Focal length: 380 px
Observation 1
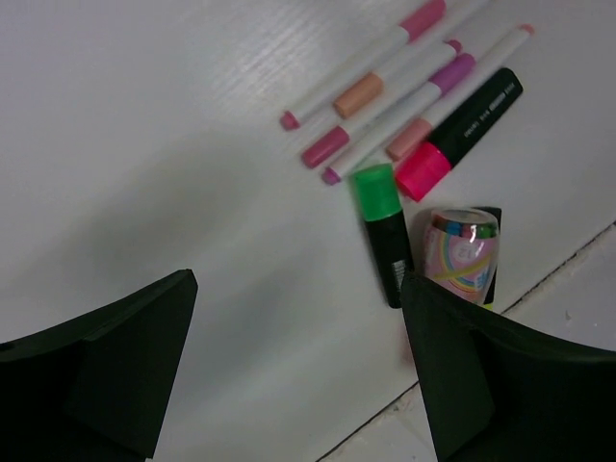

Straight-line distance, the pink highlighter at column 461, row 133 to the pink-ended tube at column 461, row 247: 7.5 cm.
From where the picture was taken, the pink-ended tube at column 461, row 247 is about 23.3 cm away.
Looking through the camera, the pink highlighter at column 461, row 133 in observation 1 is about 24.5 cm away.
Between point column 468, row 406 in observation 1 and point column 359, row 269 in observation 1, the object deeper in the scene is point column 359, row 269 in observation 1.
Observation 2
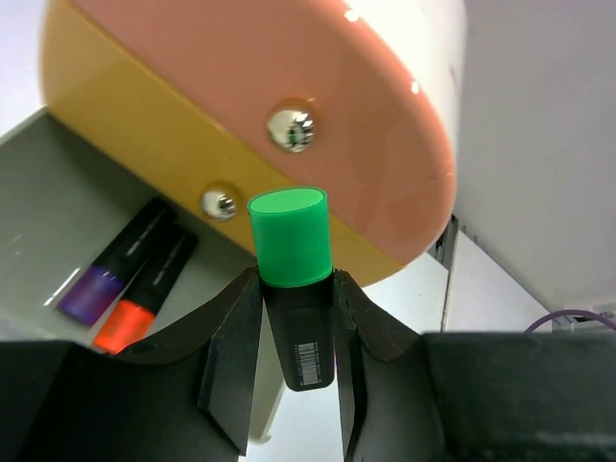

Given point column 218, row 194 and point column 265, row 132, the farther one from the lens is point column 218, row 194.
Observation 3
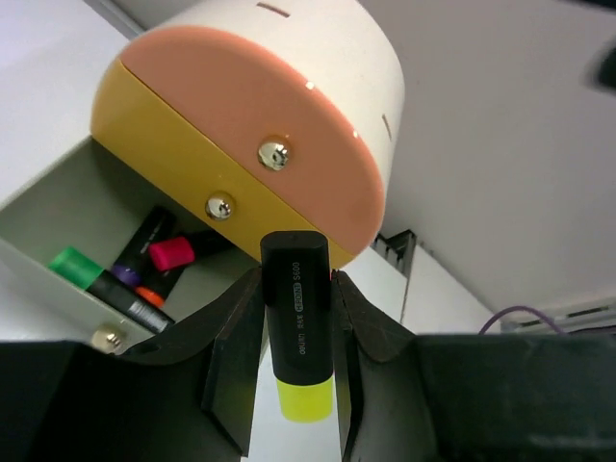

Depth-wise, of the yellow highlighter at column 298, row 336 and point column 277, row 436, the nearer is the yellow highlighter at column 298, row 336.
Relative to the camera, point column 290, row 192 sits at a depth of 27.0 cm.
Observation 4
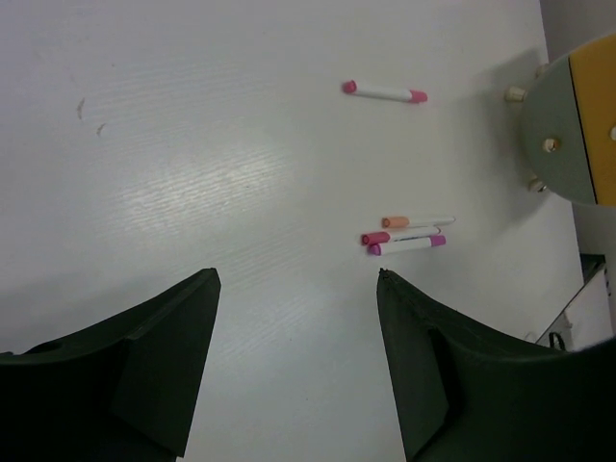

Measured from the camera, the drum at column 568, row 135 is 51.4 cm away.
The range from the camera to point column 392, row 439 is 42.3 cm.
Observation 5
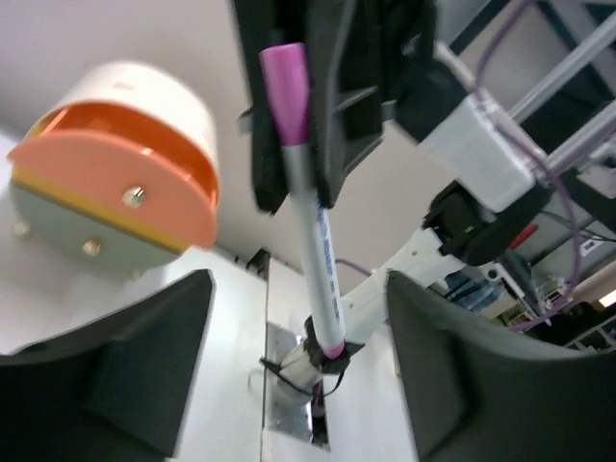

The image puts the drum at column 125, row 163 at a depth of 37.0 cm.
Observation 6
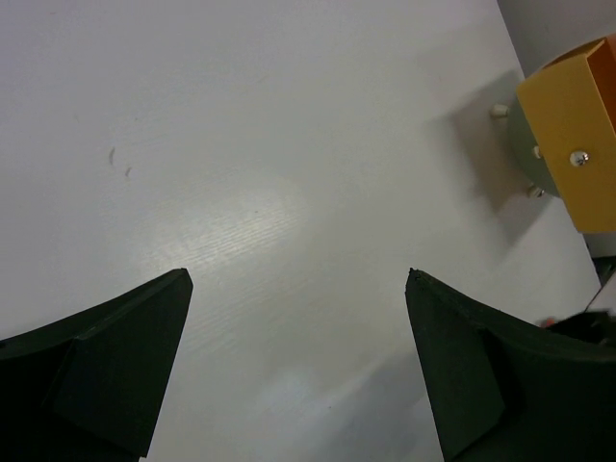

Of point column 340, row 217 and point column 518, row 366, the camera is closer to point column 518, row 366.
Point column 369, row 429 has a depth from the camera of 39.0 cm.
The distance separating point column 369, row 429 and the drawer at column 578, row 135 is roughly 42.4 cm.
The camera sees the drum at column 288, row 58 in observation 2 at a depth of 14.6 cm.
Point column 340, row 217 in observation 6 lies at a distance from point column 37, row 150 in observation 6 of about 27.6 cm.
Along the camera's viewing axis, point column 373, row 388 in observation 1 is 29.9 cm out.
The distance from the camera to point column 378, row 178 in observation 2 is 17.8 cm.
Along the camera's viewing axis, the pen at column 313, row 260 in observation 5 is 14.1 cm out.
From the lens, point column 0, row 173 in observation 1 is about 20.8 cm away.
